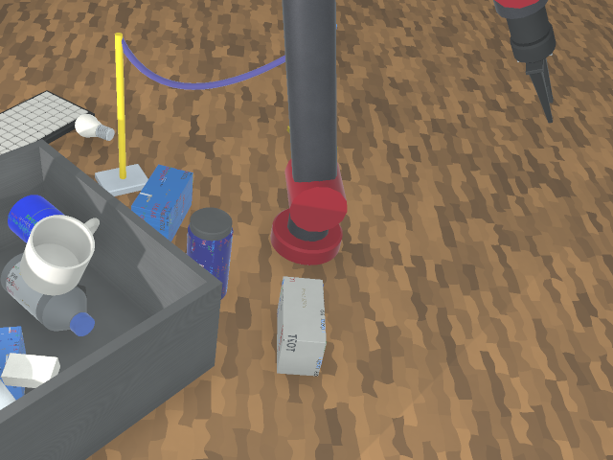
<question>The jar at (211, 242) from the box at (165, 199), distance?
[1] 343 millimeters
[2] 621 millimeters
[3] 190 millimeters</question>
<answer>[3] 190 millimeters</answer>
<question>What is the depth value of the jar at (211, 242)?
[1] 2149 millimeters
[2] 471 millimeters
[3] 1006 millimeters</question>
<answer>[3] 1006 millimeters</answer>
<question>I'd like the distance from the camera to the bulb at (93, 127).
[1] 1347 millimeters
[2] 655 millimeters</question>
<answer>[1] 1347 millimeters</answer>
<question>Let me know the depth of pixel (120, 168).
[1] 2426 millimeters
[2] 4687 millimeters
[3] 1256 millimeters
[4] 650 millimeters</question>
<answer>[3] 1256 millimeters</answer>
